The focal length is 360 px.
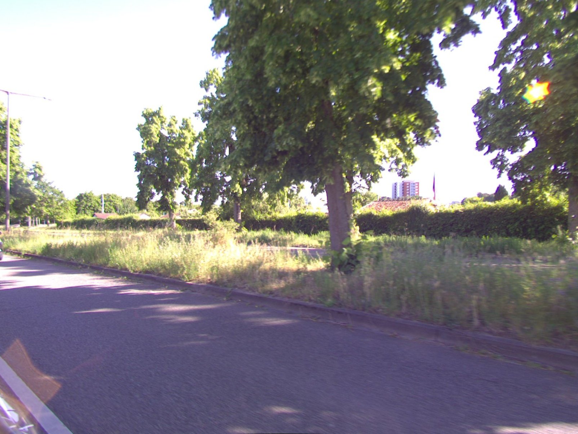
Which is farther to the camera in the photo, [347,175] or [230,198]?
[230,198]

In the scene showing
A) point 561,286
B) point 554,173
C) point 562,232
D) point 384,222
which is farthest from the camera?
point 384,222

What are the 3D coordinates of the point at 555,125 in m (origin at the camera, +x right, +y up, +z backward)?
(10.63, 3.54, -14.57)

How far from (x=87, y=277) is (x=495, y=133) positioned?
18334 mm

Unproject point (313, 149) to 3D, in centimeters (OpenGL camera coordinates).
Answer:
(47, 130, -711)

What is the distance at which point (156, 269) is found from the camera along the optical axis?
9.43 metres

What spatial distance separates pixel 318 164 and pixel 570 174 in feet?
50.4

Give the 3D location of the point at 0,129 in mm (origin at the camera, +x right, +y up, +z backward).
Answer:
(-24766, 7320, -30509)

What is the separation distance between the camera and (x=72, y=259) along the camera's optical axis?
13.1 m

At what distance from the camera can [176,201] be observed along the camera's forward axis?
124 ft

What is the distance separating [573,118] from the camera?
46.4 ft

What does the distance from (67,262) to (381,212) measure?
21700mm

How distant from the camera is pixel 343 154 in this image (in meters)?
7.04

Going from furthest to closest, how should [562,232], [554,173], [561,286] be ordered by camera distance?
[554,173] > [562,232] > [561,286]

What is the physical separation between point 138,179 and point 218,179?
40.6ft

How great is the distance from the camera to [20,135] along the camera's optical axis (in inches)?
1271

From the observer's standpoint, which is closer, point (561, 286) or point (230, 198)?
point (561, 286)

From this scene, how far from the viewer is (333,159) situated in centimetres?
699

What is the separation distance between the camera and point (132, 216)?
58441 millimetres

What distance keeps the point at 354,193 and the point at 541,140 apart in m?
10.8

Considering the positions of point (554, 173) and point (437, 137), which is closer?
point (437, 137)

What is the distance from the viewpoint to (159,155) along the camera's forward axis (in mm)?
38556

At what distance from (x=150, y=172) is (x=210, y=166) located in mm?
8609
